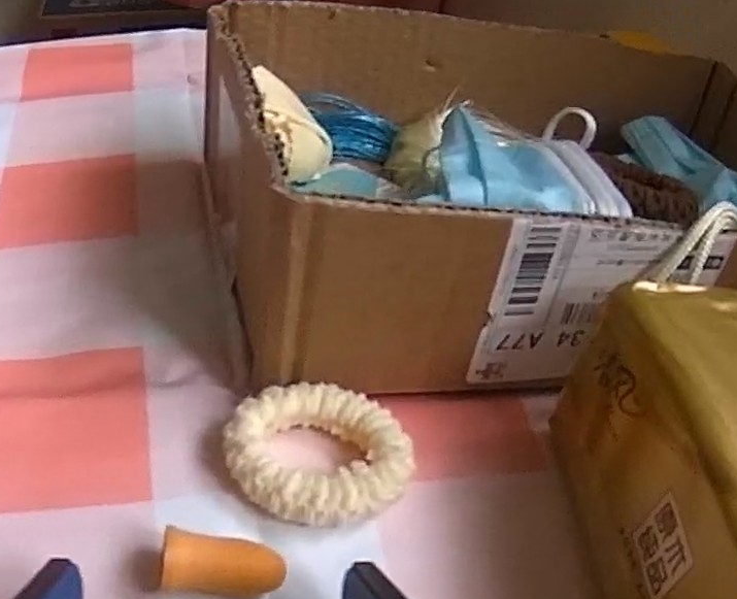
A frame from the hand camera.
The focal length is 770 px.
which one is more distant the orange foam earplug at (224, 569) or point (155, 288)
point (155, 288)
How far is it from the orange foam earplug at (224, 569) over to point (585, 457) (inches)?
3.9
Checking: how far is point (585, 457) from my camera right now (inches)?
7.8
What is the depth value of point (415, 326) (inches)?
8.0
